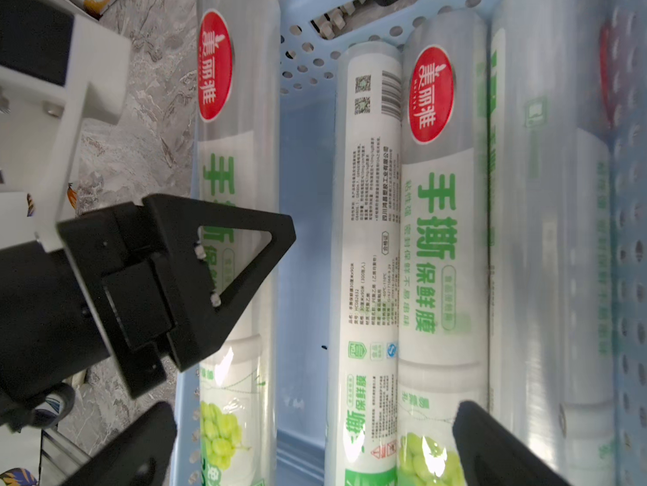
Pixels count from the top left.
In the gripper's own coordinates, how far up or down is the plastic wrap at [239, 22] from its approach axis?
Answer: 123 mm up.
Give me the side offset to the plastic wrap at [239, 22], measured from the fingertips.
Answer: 47 mm to the left.
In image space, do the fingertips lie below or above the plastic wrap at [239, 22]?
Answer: Below.
